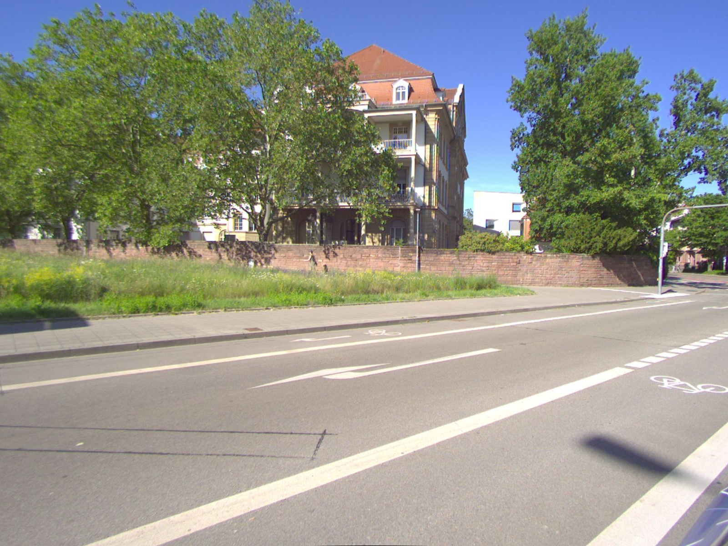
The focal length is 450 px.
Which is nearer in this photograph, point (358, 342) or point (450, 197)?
point (358, 342)

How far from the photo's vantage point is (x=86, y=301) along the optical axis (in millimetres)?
11239

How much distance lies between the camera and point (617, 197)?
30.3 metres

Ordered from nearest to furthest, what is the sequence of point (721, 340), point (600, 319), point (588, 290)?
1. point (721, 340)
2. point (600, 319)
3. point (588, 290)

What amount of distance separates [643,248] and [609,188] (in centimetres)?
759

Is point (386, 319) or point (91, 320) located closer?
point (91, 320)

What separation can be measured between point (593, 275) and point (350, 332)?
2731 cm

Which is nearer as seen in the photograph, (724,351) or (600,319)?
(724,351)

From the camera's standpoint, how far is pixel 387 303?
15.1m

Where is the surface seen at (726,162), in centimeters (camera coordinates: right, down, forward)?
(2377, -698, 2906)

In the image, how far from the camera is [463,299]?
1741 centimetres

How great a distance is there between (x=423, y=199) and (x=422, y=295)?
26.4 meters

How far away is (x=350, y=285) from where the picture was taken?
56.0 ft

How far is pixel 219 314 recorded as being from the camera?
11461 mm

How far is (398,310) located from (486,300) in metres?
5.42

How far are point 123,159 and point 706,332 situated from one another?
39.1 meters

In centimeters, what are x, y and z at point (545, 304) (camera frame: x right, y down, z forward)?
(695, 115, 1718)

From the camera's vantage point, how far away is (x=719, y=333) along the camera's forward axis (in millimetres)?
10787

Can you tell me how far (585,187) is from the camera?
113 ft

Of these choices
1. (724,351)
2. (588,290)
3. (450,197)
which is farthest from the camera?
(450,197)

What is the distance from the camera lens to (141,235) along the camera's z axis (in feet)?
118

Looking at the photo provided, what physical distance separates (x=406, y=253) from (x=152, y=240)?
61.5 ft

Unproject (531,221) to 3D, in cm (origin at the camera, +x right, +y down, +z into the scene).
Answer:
(2505, -746, 6710)
